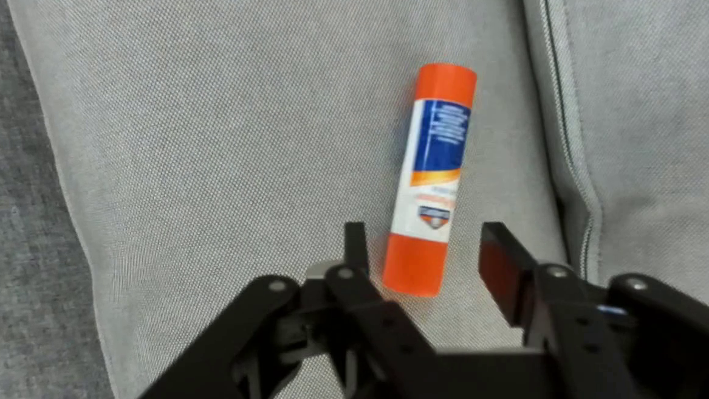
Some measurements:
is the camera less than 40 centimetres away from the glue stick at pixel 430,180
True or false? True
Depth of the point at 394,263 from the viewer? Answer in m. About 0.206 metres
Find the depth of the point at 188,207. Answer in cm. About 20.0 centimetres
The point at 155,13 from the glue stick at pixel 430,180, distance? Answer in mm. About 137 millimetres
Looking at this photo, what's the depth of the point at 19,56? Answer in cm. About 31.4 centimetres
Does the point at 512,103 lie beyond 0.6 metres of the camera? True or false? False
